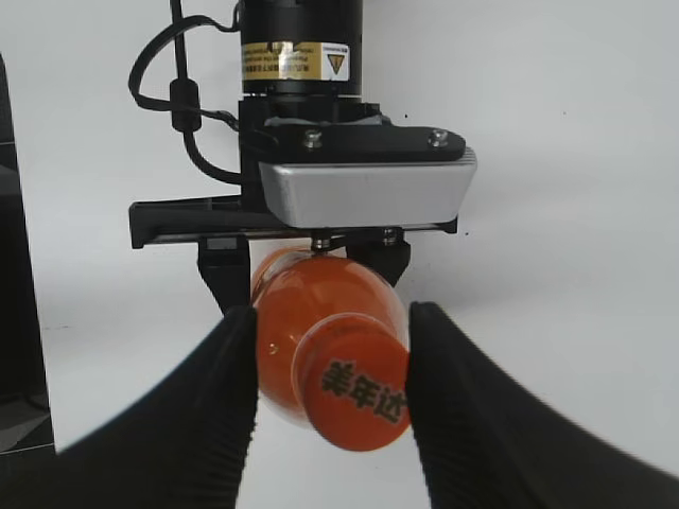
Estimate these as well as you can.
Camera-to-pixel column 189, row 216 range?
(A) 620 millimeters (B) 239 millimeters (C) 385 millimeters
B
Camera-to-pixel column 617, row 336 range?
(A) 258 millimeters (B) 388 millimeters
B
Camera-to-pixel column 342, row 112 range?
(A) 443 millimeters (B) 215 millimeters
B
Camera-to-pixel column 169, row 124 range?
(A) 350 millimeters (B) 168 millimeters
A
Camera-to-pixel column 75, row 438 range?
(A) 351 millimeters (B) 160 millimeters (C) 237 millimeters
A
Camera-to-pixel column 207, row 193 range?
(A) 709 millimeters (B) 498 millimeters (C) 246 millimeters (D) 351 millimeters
D
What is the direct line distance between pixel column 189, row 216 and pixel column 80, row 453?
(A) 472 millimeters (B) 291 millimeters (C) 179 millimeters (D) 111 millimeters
C
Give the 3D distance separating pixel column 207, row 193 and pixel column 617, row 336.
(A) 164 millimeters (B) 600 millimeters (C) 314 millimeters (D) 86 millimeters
C
